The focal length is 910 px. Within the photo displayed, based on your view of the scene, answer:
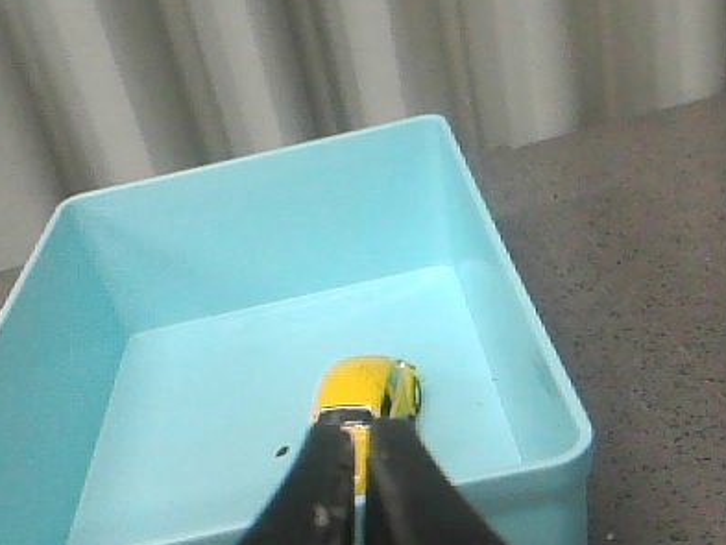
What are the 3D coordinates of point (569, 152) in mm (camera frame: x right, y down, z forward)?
(166, -97, 736)

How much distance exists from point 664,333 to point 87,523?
316 millimetres

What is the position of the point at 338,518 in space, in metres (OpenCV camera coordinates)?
(-0.002, 0.023, 0.086)

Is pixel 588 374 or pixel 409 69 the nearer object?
pixel 588 374

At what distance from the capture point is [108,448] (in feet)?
1.618

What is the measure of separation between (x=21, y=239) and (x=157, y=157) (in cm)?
13.1

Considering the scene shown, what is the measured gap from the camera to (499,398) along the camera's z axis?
469mm

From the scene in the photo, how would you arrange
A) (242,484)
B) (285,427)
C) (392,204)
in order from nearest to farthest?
(242,484), (285,427), (392,204)

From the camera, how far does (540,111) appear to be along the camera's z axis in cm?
72.0

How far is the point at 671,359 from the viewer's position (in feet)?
1.573

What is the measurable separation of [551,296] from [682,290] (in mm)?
74

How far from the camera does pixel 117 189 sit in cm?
55.0

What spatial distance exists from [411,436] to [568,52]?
64.7 cm

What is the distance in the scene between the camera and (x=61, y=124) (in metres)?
0.711

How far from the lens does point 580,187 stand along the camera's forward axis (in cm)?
67.8

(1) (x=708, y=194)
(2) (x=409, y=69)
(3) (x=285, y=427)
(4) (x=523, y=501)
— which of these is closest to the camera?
(4) (x=523, y=501)

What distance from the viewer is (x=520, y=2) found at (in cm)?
68.3

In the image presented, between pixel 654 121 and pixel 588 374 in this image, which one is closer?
pixel 588 374

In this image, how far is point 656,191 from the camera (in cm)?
64.9

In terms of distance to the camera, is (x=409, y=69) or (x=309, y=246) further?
(x=409, y=69)

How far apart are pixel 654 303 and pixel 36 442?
341 millimetres

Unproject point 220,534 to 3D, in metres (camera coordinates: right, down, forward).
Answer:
(-0.044, 0.081, 0.280)

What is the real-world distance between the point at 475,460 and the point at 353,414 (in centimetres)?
6.4
